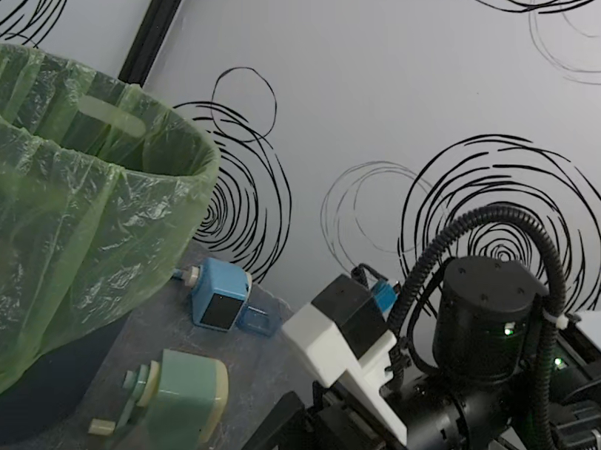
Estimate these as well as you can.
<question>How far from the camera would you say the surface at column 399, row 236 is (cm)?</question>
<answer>78.0</answer>
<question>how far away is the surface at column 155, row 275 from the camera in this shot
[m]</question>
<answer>0.406</answer>
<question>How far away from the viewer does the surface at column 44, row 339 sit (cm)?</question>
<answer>35.4</answer>
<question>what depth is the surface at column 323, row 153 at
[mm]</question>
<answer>801</answer>
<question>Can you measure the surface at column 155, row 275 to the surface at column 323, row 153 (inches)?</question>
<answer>17.5</answer>
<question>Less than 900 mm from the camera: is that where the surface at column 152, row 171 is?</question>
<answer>Yep</answer>
